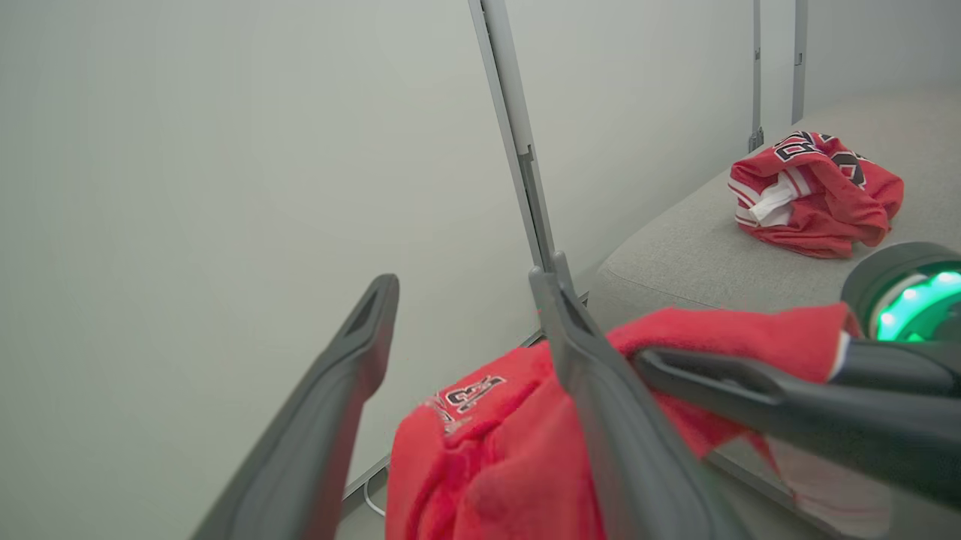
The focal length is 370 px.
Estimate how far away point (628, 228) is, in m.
1.03
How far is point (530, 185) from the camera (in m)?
0.80
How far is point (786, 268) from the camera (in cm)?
42.5
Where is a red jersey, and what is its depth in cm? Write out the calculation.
Pixel: (815, 195)
Edges: (795, 251), (832, 135)
Span in pixels = √((832 − 795)² + (251 − 135)²) = 122 px
True span ≈ 14.4 cm
Distance from the camera = focal length × true span / span in pixels = 370 × 14.4 / 122 = 43.7 cm
